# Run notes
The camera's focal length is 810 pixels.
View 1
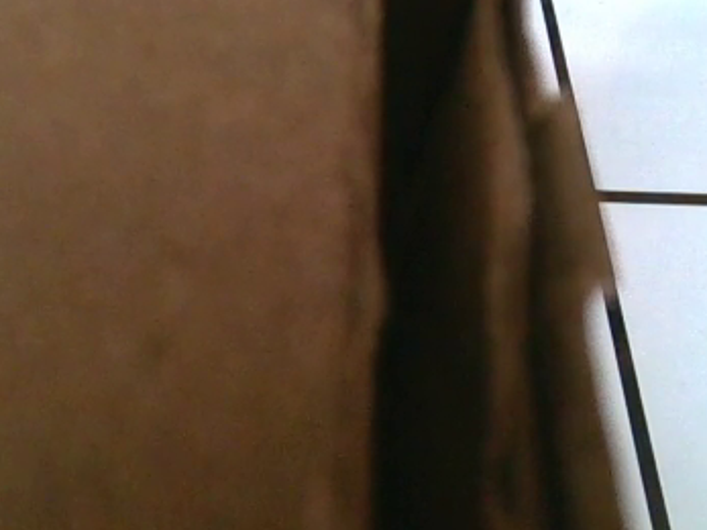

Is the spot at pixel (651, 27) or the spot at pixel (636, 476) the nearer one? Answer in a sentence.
Checking the spot at pixel (651, 27) against the spot at pixel (636, 476), the one with less depth is the spot at pixel (636, 476).

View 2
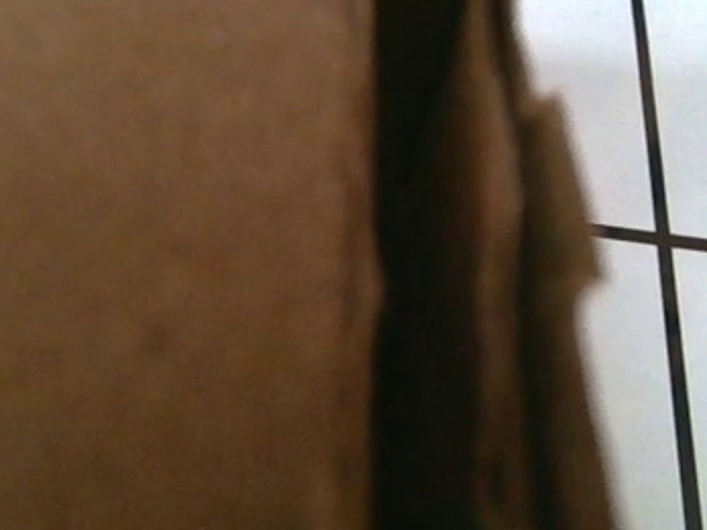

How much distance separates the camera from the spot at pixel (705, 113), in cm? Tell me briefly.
The spot at pixel (705, 113) sits 23.2 centimeters from the camera.

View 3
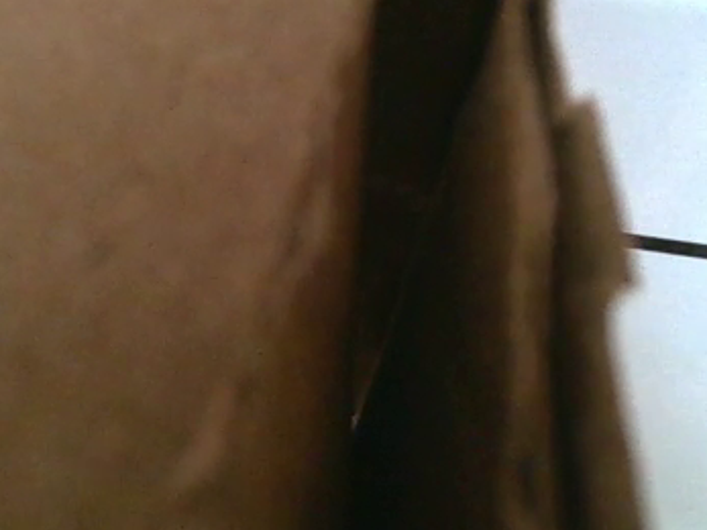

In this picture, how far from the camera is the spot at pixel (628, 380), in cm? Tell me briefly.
The spot at pixel (628, 380) sits 18.5 centimeters from the camera.

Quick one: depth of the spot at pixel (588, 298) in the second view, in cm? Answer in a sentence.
From the lens, the spot at pixel (588, 298) in the second view is about 20.1 centimeters away.

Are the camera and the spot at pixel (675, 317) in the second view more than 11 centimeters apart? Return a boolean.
true

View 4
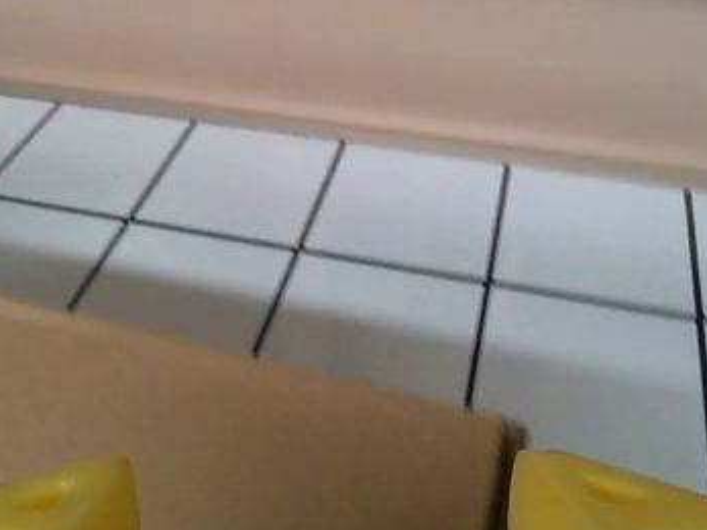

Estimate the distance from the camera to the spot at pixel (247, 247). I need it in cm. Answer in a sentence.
The camera is separated from the spot at pixel (247, 247) by 42.9 centimeters.

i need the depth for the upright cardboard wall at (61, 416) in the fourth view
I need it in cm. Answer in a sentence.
The distance from the camera to the upright cardboard wall at (61, 416) in the fourth view is 15.9 centimeters.

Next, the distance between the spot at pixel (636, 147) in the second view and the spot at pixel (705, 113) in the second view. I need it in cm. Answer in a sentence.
As the crow flies, the spot at pixel (636, 147) in the second view to the spot at pixel (705, 113) in the second view is 2.6 centimeters.

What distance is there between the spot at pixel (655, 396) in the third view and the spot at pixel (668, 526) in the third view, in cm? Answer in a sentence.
The 3D distance between the spot at pixel (655, 396) in the third view and the spot at pixel (668, 526) in the third view comes to 2.7 centimeters.

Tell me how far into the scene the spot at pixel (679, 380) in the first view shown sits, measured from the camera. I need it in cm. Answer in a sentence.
The range from the camera to the spot at pixel (679, 380) in the first view shown is 19.6 centimeters.

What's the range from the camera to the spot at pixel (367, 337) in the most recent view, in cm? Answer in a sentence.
Relative to the camera, the spot at pixel (367, 337) in the most recent view sits at a depth of 38.6 centimeters.

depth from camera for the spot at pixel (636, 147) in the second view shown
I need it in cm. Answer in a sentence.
From the lens, the spot at pixel (636, 147) in the second view shown is about 22.4 centimeters away.

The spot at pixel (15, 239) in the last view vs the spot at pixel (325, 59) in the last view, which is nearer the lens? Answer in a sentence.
Weighing the spot at pixel (15, 239) in the last view against the spot at pixel (325, 59) in the last view for camera distance, the nearer is the spot at pixel (15, 239) in the last view.

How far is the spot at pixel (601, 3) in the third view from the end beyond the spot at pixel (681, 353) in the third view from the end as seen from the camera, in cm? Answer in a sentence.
The depth of the spot at pixel (601, 3) in the third view from the end exceeds that of the spot at pixel (681, 353) in the third view from the end by 5.2 centimeters.

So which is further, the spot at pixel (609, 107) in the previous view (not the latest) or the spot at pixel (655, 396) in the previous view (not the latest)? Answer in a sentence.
For the spot at pixel (609, 107) in the previous view (not the latest) versus the spot at pixel (655, 396) in the previous view (not the latest), the deeper object is the spot at pixel (609, 107) in the previous view (not the latest).

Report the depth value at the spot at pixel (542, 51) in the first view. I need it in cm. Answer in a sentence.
Relative to the camera, the spot at pixel (542, 51) in the first view sits at a depth of 25.0 centimeters.

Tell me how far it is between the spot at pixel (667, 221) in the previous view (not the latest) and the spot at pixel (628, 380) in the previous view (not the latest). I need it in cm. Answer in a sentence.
A string stretched from the spot at pixel (667, 221) in the previous view (not the latest) to the spot at pixel (628, 380) in the previous view (not the latest) would measure 4.4 centimeters.

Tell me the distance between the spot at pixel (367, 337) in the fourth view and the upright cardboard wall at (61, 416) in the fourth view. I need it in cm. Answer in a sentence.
Taking depth into account, the spot at pixel (367, 337) in the fourth view and the upright cardboard wall at (61, 416) in the fourth view are 23.6 centimeters apart.

